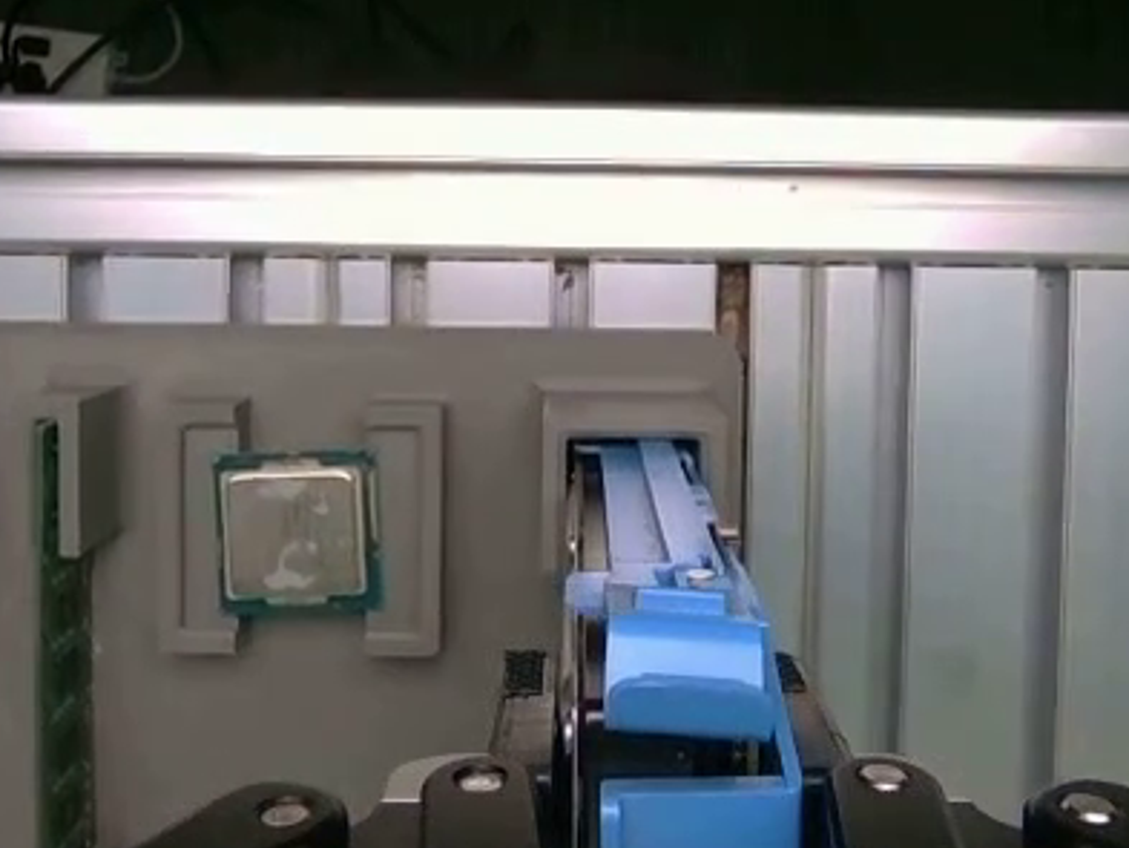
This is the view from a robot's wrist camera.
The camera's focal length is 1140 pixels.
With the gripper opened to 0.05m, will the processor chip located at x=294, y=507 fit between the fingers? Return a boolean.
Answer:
True
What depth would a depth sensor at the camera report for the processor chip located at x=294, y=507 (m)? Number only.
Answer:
0.260
